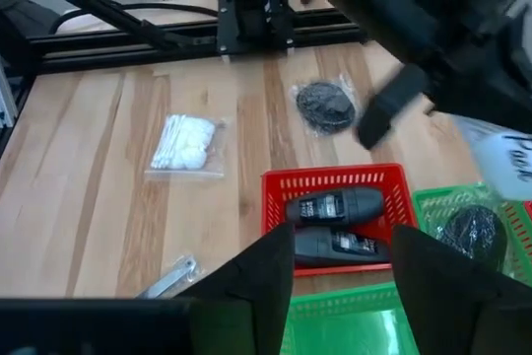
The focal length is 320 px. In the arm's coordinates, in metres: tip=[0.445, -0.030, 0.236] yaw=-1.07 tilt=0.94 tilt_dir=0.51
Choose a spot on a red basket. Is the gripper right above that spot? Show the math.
Red basket: at (287, 183)
Going straight down, the gripper lands at: (327, 333)
Offset right in the image ≈ -0.043 m
Offset up in the image ≈ 0.149 m
Image right, in the arm's axes = (cos(yaw), sin(yaw)) = (cos(-1.07), sin(-1.07)) = (0.480, -0.877)
Image up, in the arm's axes = (-sin(yaw), cos(yaw)) = (0.877, 0.480)
Move = offset right · image right + offset up · image up = -0.043 · (0.480, -0.877) + 0.149 · (0.877, 0.480) = (0.110, 0.109) m
Target = tip + move = (0.445, -0.030) + (0.110, 0.109) = (0.555, 0.079) m
Length of the move = √(0.110² + 0.109²) = 0.155 m
Lined up (within 0.02 m)? 0.155 ≥ 0.02, so no
